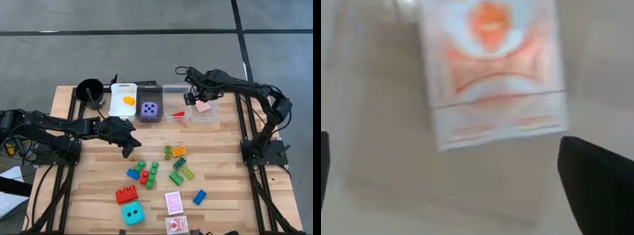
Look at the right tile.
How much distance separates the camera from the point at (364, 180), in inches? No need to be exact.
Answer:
Looks like 8 in.
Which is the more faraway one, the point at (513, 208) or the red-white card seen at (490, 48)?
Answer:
The point at (513, 208), by depth.
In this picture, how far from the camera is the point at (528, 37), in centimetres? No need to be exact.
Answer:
Estimated at 19 cm.
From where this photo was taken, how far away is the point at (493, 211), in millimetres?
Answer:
It's 233 mm away.
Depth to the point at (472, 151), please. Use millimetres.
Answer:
Its depth is about 223 mm.
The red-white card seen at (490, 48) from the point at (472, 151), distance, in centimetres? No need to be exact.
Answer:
About 6 cm.
